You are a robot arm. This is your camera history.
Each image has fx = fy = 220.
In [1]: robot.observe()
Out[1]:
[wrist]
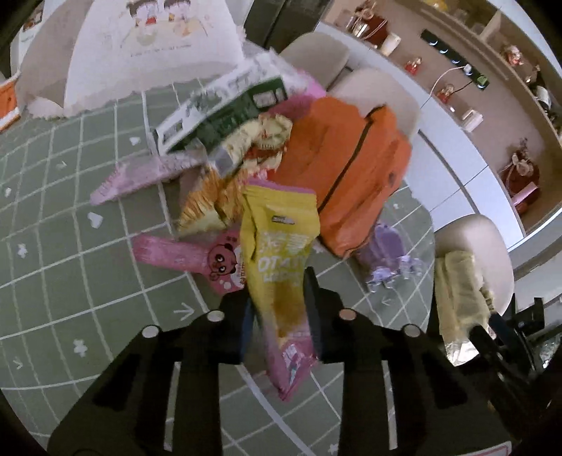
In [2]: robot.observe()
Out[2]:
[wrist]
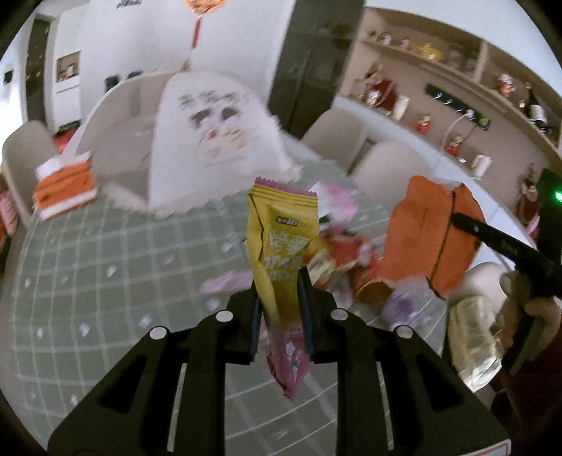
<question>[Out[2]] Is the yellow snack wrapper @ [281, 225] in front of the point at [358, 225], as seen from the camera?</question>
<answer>yes</answer>
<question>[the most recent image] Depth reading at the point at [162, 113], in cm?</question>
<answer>33.0 centimetres</answer>
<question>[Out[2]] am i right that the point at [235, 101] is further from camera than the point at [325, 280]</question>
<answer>yes</answer>
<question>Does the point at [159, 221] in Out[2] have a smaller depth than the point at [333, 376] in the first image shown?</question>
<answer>no</answer>
